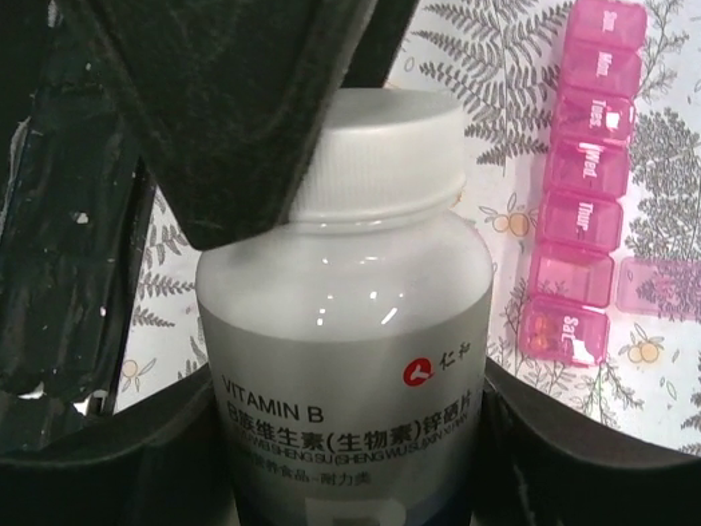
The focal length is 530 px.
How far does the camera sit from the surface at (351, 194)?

I'd say 2.7 inches.

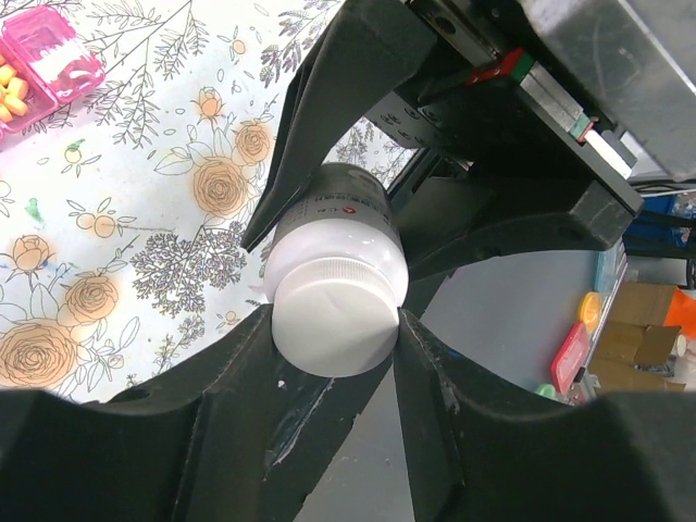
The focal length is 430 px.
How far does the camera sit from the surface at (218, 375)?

I'd say 3.3 inches.

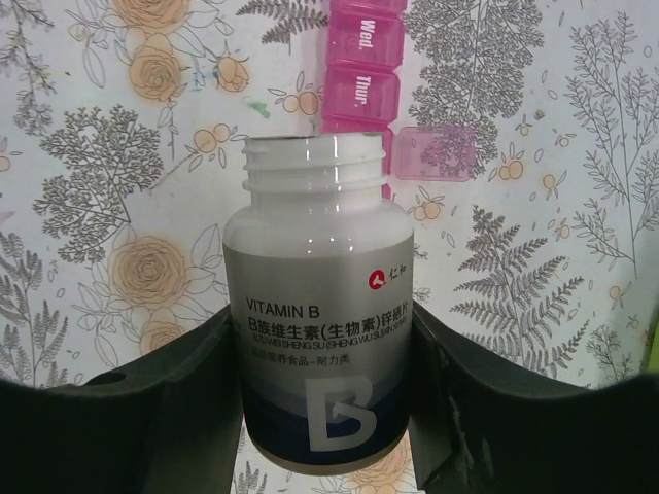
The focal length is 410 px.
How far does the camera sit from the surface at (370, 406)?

I'd say 4.0 inches.

